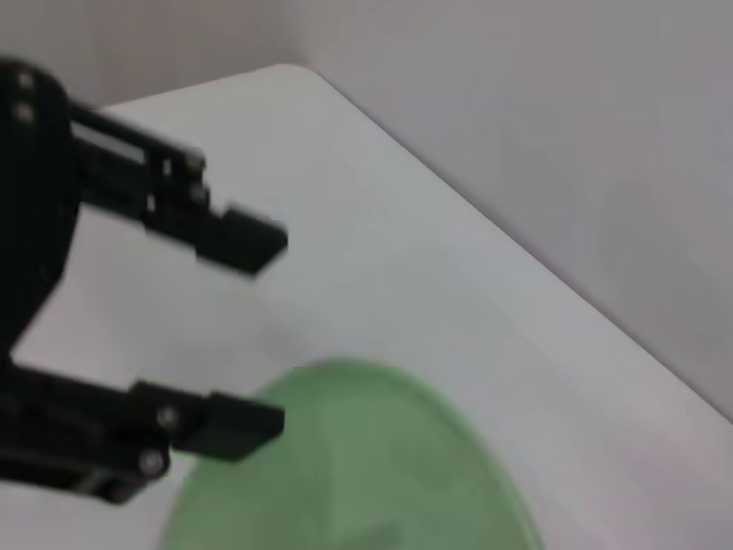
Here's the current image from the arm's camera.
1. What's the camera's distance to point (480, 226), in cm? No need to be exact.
54
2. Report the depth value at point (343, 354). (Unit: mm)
442
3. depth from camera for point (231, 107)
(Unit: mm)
647
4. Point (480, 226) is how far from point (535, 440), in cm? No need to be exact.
19
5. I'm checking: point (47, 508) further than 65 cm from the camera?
no
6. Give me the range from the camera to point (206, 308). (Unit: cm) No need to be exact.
46
